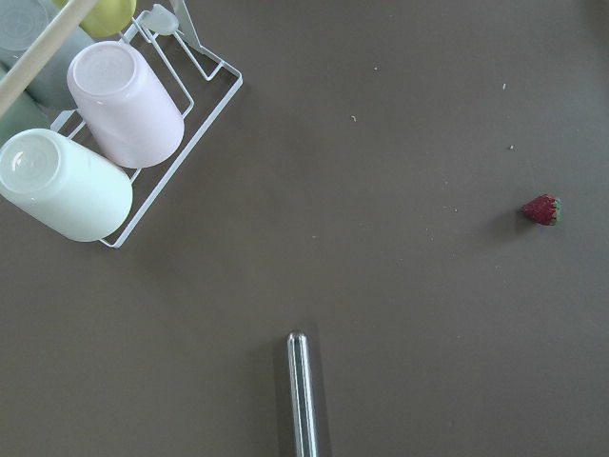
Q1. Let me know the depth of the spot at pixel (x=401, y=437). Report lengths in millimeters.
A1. It's roughly 446mm from the lens.

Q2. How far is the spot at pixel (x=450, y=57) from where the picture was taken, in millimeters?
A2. Around 500mm.

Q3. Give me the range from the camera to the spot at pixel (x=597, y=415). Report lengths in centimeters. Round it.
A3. It's 46cm away.

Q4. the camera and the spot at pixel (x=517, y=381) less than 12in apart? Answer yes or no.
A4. no

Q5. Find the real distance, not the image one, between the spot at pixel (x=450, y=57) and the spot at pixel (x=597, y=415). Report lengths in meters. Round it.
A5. Around 0.41m.

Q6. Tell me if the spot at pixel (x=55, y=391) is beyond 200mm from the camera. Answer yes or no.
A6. yes

